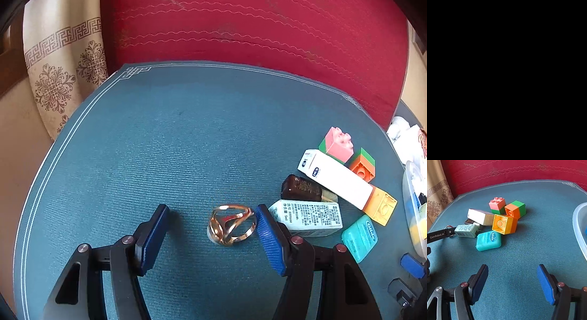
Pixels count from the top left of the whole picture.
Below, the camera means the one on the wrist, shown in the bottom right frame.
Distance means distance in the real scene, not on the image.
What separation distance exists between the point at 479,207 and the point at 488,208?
0.175 ft

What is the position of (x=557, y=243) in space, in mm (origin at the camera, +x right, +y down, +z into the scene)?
(93, 6, 154)

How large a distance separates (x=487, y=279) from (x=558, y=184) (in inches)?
19.38

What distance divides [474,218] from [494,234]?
6.8 centimetres

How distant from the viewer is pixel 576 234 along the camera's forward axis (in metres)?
0.12

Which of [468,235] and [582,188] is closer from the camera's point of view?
[468,235]

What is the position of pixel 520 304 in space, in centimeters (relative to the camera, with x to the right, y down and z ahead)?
(1.7, 9.0, 10.6)

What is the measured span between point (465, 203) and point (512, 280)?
0.43 m

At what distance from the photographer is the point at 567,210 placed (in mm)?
208

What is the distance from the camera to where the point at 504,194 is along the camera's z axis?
0.35 meters

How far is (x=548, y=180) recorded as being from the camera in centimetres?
41.3

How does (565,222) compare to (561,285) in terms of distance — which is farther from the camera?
(565,222)

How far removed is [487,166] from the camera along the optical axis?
46.6 cm

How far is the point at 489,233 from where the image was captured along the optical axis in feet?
0.62

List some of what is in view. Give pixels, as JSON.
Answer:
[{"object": "clear plastic bowl", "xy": [581, 229]}]

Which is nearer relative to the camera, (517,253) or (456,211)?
(517,253)

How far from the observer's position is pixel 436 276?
6.43 inches

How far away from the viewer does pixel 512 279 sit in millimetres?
133
